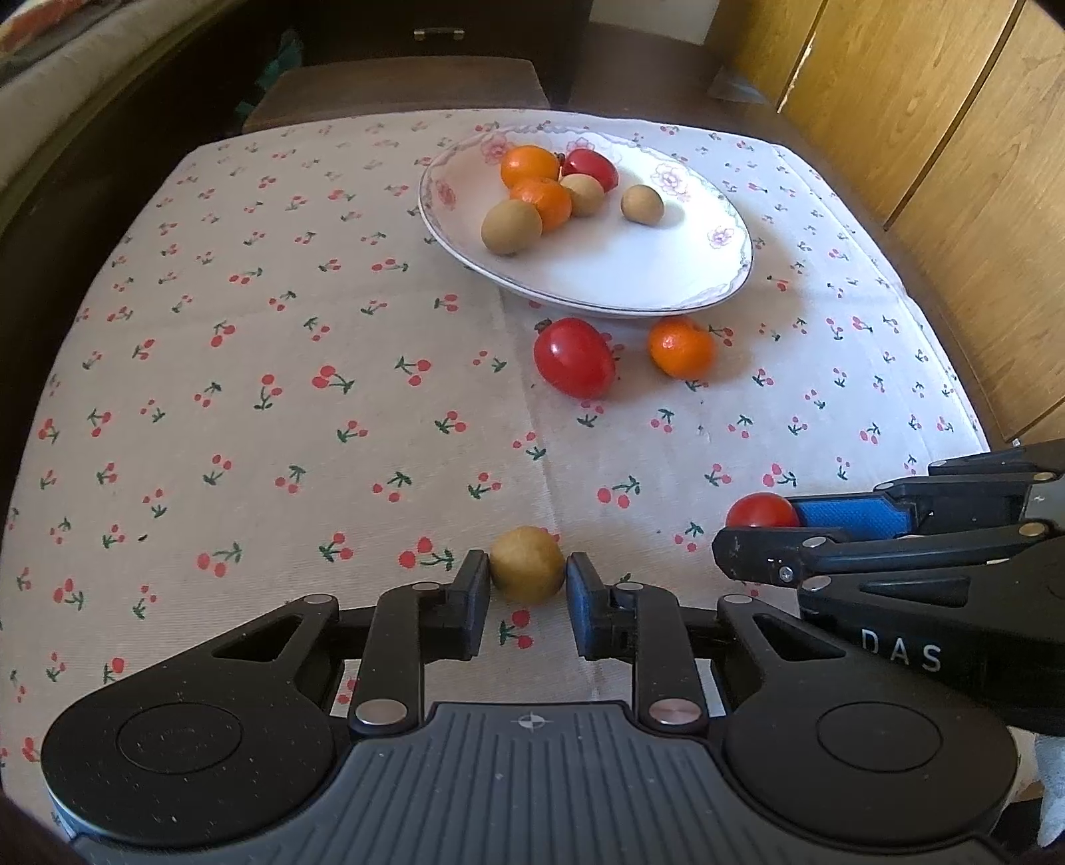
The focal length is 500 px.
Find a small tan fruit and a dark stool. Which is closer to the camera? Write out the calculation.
Small tan fruit: pixel (526, 565), depth ≈ 14.5 cm
Dark stool: pixel (399, 92), depth ≈ 34.9 cm
Comparison: 14.5 < 34.9
Closer to the camera: small tan fruit
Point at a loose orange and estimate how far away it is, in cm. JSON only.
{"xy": [679, 346], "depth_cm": 21.0}
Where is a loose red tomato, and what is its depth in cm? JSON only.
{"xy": [574, 357], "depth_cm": 19.8}
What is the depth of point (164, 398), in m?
0.182
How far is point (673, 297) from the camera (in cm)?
23.9
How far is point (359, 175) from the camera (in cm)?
28.4
